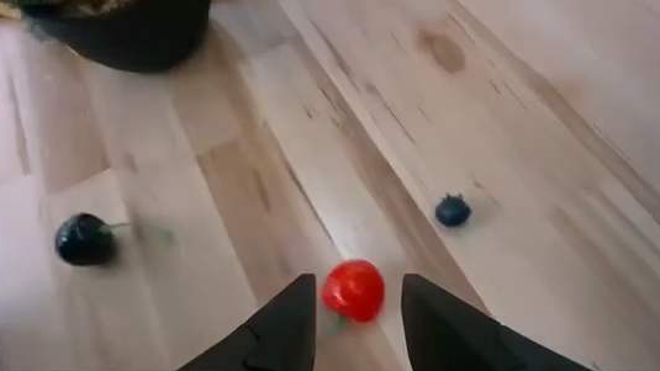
- Is the dark round fruit at [84, 240]'s center x pixel coordinate greater than the dark berry's?
- No
- A guess about which side of the dark berry the dark round fruit at [84, 240] is on turned out correct. Which side was guessed, left or right?
- Left
- Scanned at equal distance, which of the dark berry or the dark round fruit at [84, 240] would fill fewer pixels of a time-of-flight sensor's image?
- The dark berry
- If a list named the dark round fruit at [84, 240] as the bulky one and the dark berry as the compact one, would the list contain an error?
- No
